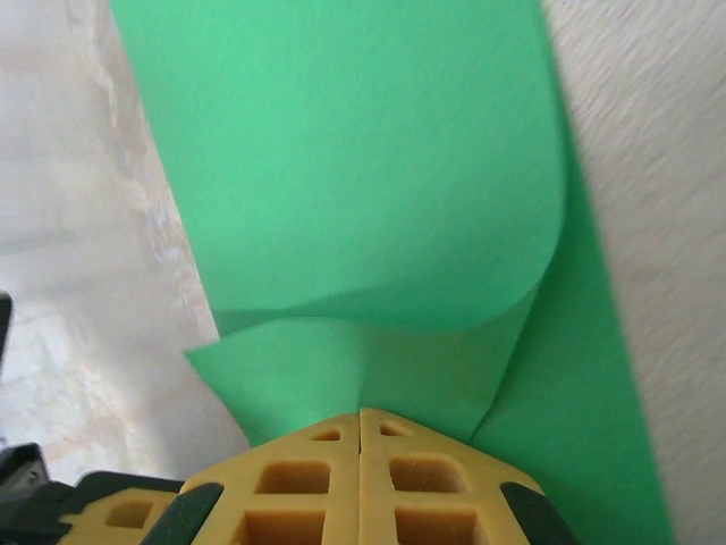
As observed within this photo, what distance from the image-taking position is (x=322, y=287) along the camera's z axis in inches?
3.64

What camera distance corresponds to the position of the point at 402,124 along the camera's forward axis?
72 mm

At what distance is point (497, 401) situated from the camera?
0.071 metres

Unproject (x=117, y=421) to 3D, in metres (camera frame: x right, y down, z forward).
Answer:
(-0.117, 0.073, 0.214)

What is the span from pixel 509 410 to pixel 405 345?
0.066ft

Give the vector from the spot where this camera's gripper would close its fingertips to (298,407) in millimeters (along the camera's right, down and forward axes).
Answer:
(-15, -1, 12)

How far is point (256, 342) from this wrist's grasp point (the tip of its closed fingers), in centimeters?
3.5

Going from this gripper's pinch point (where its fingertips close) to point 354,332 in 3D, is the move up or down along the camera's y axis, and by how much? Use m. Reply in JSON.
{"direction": "up", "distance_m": 0.022}

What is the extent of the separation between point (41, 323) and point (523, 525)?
0.306 m

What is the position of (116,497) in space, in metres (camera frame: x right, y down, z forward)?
(-0.068, 0.064, 0.124)

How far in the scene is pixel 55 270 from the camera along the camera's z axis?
22.6 centimetres

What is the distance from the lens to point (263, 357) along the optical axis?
0.363 ft

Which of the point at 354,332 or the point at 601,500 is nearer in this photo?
the point at 601,500

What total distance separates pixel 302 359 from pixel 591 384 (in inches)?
2.36

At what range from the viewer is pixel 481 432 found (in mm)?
74

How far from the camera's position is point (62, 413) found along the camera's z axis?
29.2cm

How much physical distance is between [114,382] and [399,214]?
0.604ft

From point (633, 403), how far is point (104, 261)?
18.1cm

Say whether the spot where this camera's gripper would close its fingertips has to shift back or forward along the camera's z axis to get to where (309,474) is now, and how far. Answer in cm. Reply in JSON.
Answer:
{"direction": "back", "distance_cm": 2.1}

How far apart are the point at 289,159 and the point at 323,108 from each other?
0.045ft

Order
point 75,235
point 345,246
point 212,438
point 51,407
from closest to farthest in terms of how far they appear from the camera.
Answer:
point 345,246
point 212,438
point 75,235
point 51,407

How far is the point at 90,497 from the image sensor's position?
122 millimetres

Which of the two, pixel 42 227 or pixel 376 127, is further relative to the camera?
pixel 42 227

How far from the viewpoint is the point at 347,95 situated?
78 millimetres

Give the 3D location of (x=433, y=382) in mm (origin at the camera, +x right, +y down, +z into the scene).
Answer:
(13, 19, 78)

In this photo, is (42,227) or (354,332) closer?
(354,332)

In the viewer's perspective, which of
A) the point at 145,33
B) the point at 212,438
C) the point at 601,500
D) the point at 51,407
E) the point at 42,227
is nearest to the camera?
the point at 601,500
